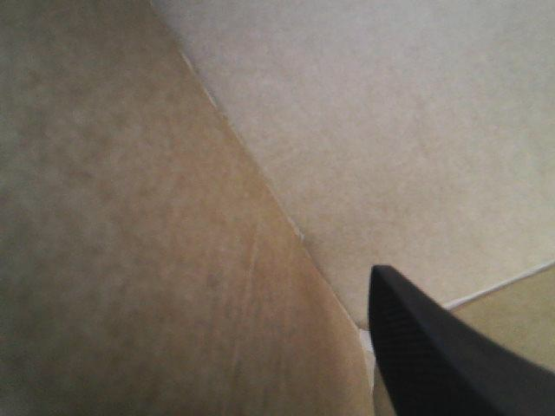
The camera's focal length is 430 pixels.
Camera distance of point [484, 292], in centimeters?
16 centimeters, roughly.
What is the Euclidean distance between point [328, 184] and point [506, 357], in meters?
That's roughly 0.09 meters.
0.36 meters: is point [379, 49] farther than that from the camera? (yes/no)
No.
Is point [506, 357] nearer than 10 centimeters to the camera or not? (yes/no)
Yes.
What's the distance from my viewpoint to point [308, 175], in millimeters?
Estimated at 160 millimeters.
